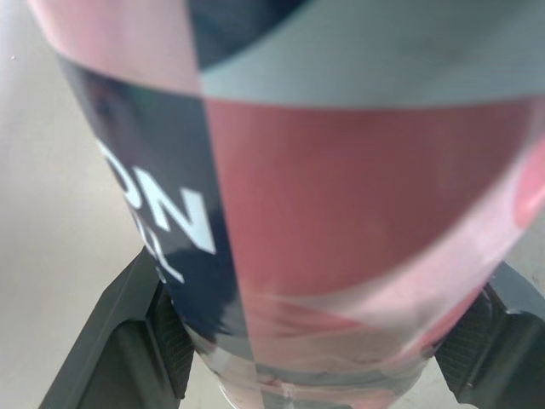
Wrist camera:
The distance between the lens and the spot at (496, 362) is 62 mm.
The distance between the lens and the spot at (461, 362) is 67 mm.
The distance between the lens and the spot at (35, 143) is 130 mm.
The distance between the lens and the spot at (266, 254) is 53 mm.
